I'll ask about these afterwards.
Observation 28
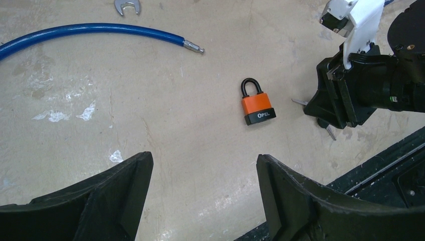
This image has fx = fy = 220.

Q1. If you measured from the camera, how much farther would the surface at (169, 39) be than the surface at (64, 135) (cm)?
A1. 4.2 centimetres

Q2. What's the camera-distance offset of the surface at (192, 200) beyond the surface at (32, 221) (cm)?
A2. 25.7 centimetres

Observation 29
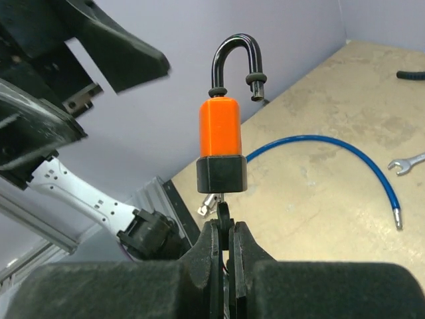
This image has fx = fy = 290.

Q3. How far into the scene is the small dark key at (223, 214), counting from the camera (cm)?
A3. 13.6 centimetres

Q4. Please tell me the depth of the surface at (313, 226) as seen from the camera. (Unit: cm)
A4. 52.2 centimetres

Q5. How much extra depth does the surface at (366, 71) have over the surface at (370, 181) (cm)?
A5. 21.5 centimetres

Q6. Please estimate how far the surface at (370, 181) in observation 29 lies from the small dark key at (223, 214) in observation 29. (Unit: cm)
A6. 48.8 centimetres

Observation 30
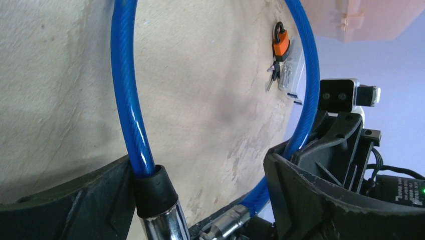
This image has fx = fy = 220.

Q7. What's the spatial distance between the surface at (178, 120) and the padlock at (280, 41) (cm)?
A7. 27.7 centimetres

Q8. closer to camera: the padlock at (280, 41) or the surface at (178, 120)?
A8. The surface at (178, 120)

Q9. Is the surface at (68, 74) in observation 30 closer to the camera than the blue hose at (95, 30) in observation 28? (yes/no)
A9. Yes

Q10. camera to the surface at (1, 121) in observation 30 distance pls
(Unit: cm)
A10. 10.0 centimetres

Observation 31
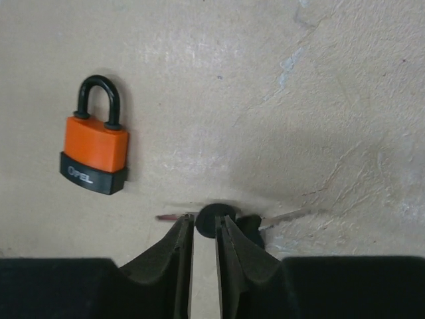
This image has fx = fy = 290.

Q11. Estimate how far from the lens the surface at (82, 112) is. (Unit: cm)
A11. 18.7 centimetres

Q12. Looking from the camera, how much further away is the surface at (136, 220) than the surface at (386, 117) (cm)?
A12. 8.0 centimetres

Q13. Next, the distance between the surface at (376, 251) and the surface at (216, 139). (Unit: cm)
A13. 10.7 centimetres

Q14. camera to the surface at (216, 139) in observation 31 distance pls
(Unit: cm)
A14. 17.0 centimetres

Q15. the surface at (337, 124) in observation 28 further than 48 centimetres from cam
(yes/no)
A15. No

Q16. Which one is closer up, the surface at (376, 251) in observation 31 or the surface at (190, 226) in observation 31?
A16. The surface at (190, 226) in observation 31

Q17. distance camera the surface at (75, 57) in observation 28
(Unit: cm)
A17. 28.9 centimetres

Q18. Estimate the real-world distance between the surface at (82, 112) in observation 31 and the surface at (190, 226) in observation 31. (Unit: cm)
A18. 11.7 centimetres

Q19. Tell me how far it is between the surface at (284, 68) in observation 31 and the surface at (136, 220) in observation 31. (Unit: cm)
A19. 14.7 centimetres

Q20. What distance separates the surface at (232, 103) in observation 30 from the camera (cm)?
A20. 31.4 centimetres

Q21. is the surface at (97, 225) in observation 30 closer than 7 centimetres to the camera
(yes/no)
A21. No

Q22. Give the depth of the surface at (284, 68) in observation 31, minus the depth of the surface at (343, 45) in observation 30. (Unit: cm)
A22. -59.9 centimetres

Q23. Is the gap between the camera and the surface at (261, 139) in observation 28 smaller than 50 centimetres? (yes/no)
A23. Yes

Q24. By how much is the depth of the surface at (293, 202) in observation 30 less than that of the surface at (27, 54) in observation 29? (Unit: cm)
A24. 11.1 centimetres

